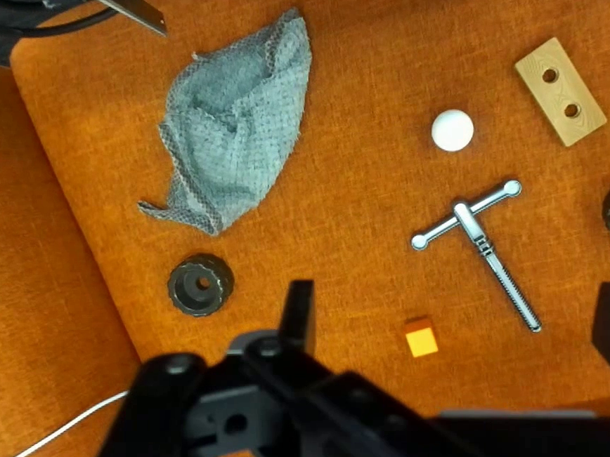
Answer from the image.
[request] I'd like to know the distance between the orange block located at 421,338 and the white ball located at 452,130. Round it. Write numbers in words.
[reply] Twenty centimetres.
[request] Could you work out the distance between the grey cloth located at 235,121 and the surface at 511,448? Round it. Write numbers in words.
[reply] Forty-three centimetres.
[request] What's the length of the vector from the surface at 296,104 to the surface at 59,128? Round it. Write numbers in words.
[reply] Twenty-six centimetres.
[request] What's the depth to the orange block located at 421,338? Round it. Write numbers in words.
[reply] Forty-eight centimetres.
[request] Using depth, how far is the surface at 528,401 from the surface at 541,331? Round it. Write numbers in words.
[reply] Eight centimetres.
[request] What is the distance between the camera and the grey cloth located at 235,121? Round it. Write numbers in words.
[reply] Forty-eight centimetres.
